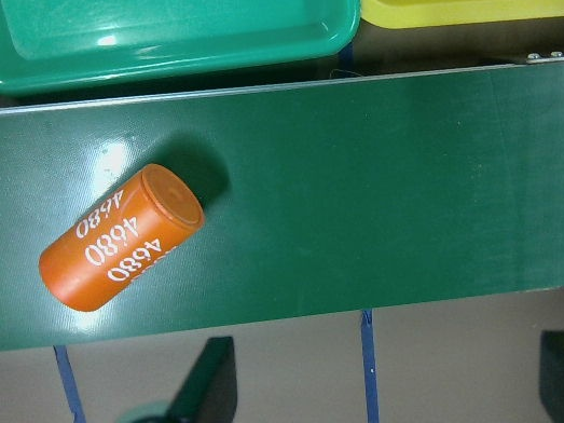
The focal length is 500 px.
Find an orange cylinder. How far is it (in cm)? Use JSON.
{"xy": [152, 213], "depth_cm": 26.1}
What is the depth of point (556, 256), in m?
0.332
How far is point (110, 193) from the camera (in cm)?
29.6
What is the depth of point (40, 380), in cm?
40.1
